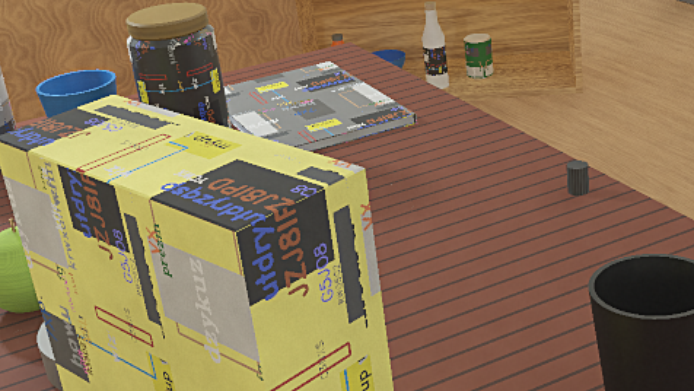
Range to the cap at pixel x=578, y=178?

89.6 cm

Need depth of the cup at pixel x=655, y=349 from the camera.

55.3 cm

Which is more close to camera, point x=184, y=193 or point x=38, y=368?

Point x=184, y=193

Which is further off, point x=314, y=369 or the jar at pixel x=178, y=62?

The jar at pixel x=178, y=62

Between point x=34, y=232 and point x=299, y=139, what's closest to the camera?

Point x=34, y=232

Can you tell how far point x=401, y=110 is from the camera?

110.4 cm

